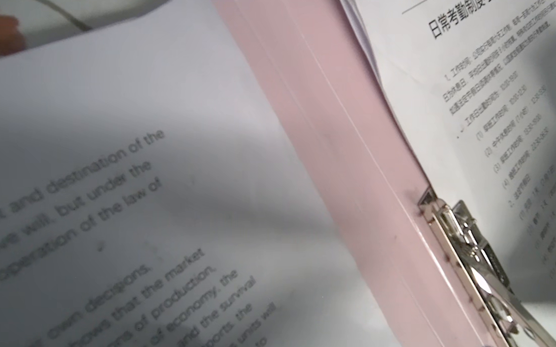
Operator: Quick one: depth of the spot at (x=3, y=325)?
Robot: 9.0 centimeters.
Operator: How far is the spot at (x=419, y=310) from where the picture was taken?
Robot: 13.0 centimeters.
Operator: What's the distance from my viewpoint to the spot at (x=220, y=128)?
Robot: About 11.5 centimeters.
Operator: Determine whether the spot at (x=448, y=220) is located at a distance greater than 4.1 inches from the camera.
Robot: Yes.
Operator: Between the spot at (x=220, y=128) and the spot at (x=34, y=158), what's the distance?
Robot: approx 4.5 centimeters
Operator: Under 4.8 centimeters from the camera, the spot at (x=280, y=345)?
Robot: No.
